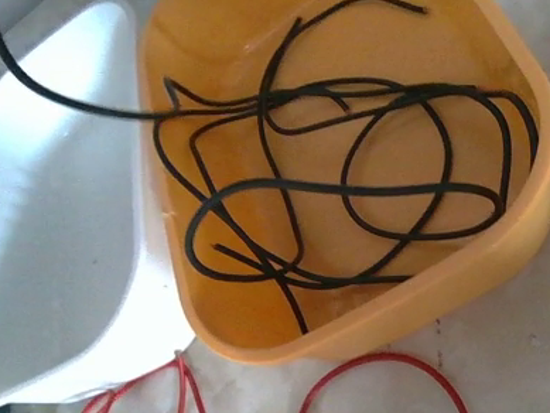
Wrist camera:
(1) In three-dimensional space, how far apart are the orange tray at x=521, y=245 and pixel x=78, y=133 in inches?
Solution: 14.4 inches
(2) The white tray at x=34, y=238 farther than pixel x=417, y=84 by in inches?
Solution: 5.2 inches
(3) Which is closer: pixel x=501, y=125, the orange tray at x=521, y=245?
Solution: the orange tray at x=521, y=245
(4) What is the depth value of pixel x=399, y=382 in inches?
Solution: 9.2 inches
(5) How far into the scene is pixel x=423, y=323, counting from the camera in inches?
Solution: 8.7 inches
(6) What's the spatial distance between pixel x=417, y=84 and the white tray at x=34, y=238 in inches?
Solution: 11.4 inches
